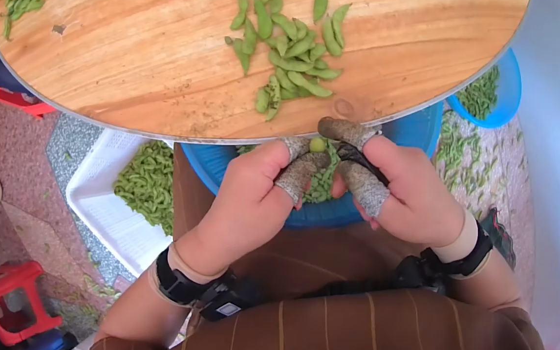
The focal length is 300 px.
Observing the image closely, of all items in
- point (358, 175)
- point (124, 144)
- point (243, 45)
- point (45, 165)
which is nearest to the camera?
point (358, 175)

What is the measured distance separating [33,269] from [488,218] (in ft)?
7.057

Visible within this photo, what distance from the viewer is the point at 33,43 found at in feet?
0.909

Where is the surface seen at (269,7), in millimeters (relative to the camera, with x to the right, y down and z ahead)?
(-9, -172, 276)

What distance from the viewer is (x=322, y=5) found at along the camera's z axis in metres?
0.274

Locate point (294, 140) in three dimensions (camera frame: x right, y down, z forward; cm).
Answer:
(1.2, -2.9, 25.0)

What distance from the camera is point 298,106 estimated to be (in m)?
0.287

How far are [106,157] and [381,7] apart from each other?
2.753ft

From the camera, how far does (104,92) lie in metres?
0.284

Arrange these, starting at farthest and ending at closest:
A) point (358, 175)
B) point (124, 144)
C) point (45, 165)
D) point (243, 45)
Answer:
point (45, 165) → point (124, 144) → point (243, 45) → point (358, 175)

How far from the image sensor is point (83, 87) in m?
0.282

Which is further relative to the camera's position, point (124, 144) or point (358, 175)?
point (124, 144)

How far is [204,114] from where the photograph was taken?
287 mm

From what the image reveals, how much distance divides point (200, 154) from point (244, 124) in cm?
15.9

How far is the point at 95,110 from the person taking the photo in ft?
0.939

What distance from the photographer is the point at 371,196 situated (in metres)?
0.224

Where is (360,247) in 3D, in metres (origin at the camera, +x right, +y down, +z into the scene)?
(0.097, 0.088, 0.348)

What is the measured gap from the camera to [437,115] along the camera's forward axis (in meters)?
0.424

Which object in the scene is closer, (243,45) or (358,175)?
(358,175)

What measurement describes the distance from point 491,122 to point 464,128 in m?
0.164

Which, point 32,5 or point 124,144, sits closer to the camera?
point 32,5

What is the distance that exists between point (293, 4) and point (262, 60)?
0.239ft

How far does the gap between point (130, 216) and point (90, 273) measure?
0.481 m
